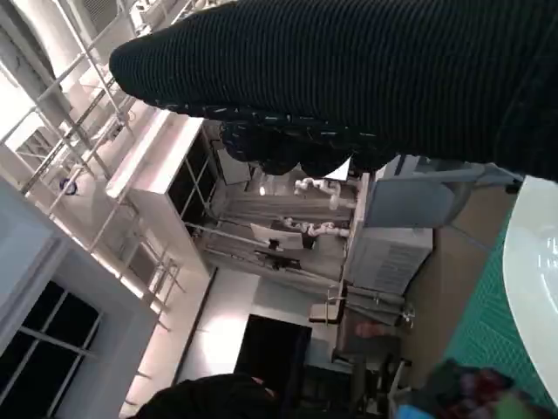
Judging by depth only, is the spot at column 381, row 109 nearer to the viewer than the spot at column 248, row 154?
yes

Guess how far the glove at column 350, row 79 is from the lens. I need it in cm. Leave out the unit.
6.0

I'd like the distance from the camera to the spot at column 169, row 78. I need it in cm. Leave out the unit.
7.6

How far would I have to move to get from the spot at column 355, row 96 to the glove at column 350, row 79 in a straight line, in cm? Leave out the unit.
0.3

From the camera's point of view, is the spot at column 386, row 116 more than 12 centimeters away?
no

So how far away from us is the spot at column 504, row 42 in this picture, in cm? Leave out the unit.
4.9

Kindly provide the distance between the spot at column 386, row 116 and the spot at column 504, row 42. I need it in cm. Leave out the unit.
1.9

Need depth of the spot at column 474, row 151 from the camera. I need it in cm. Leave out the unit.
5.8

